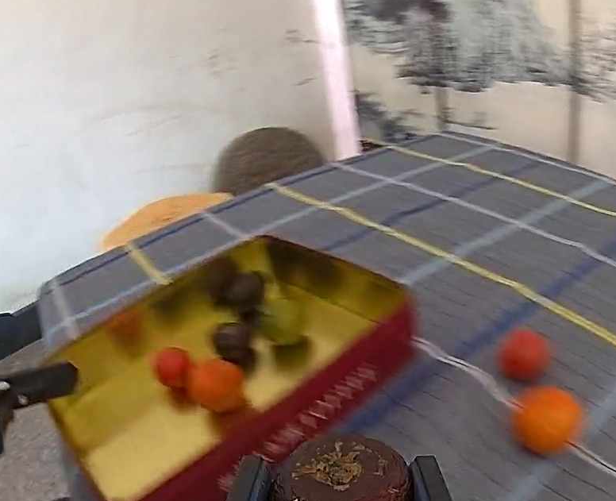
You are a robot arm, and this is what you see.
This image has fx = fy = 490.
Operator: Compute the norm of the vector from the spot at x=113, y=484 to the spot at x=235, y=200. Answer in meters.
Robot: 0.46m
Operator: Compute the norm of the vector from the spot at x=176, y=125 to the spot at x=113, y=331. Answer in meters.
Robot: 1.50m
Operator: Compute the norm of the vector from the spot at x=177, y=95 to the spot at x=138, y=24. Answer in meters.
Robot: 0.31m
Operator: The spot at x=138, y=24 further away than the spot at x=113, y=484?
Robot: yes
Operator: Camera-to-spot at x=177, y=95 range? Answer in meters.
Robot: 1.68m
Operator: Estimate depth: the spot at x=113, y=331. Answer in meters.
Robot: 0.36m
Operator: For this image, determine the depth of the spot at x=320, y=151. Answer in meters.
Robot: 2.05m
Operator: What is the depth value of the spot at x=235, y=200? Answer in meters.
Robot: 0.68m
